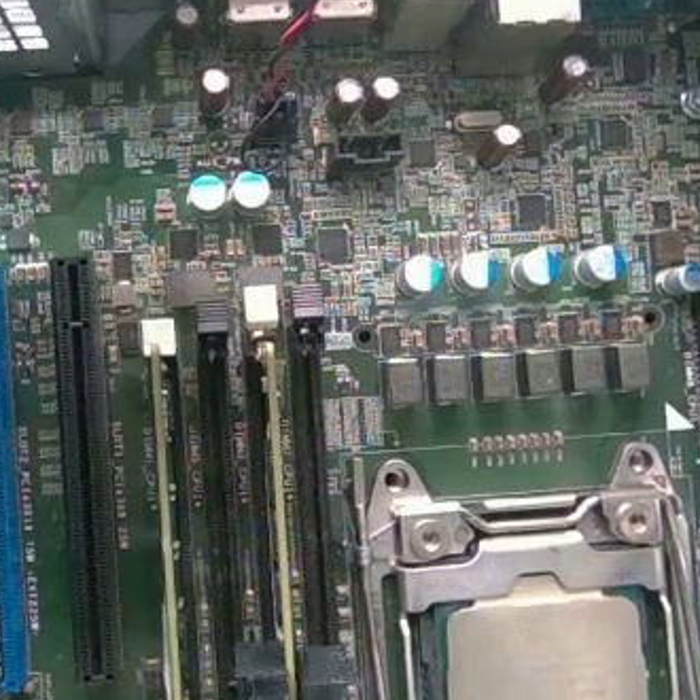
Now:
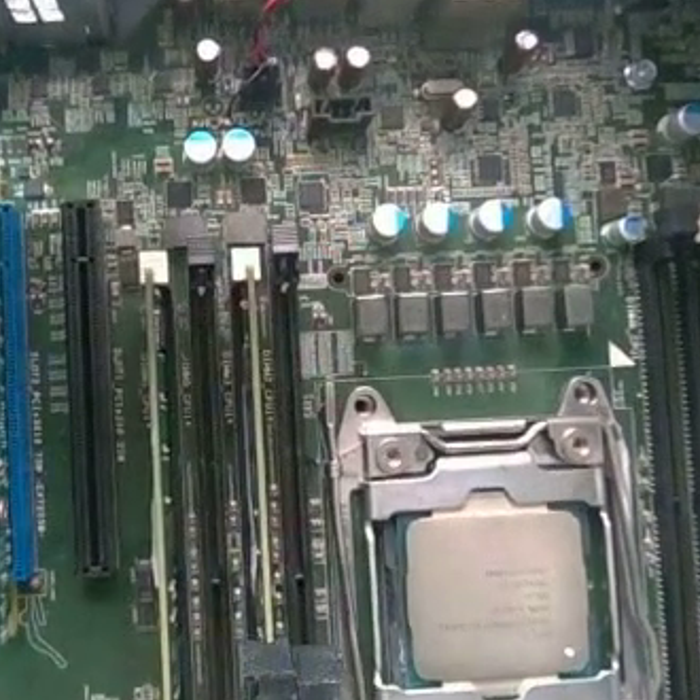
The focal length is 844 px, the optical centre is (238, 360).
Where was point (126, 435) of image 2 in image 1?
[128, 518]
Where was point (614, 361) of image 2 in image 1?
[671, 425]
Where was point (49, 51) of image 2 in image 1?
[33, 81]
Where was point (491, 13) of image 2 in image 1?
[537, 37]
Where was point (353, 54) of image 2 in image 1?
[380, 85]
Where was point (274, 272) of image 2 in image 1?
[294, 335]
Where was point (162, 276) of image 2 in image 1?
[168, 347]
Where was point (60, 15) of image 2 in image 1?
[44, 43]
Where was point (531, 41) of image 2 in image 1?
[580, 67]
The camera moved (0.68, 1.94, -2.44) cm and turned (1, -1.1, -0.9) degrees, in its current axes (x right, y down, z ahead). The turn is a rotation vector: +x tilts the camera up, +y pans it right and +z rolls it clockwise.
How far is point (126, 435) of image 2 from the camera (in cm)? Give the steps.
In image 1: (128, 518)
Lens distortion: small
Corrected for the turn = (128, 518) rotated by (-1, 1.1, 0.9) degrees = (142, 531)
Parallax in y = 531 - 435 = 96 px
Pixels from centre = 531 - 360 = 171 px
Depth = (focal length · move down - pixels from centre · move ahead) / parallax = (844 · 1.94 - 171 · (-2.44)) / 96 = (1637.36 - (-417.24)) / 96 = 2054.6 / 96 = 21.4 cm
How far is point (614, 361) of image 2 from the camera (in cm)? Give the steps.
In image 1: (671, 425)
Lens distortion: small
Corrected for the turn = (671, 425) rotated by (-1, 1.1, 0.9) degrees = (691, 448)
Parallax in y = 448 - 361 = 87 px
Pixels from centre = 448 - 360 = 88 px
Depth = (focal length · move down - pixels from centre · move ahead) / parallax = (844 · 1.94 - 88 · (-2.44)) / 87 = (1637.36 - (-214.72)) / 87 = 1852.08 / 87 = 21.3 cm
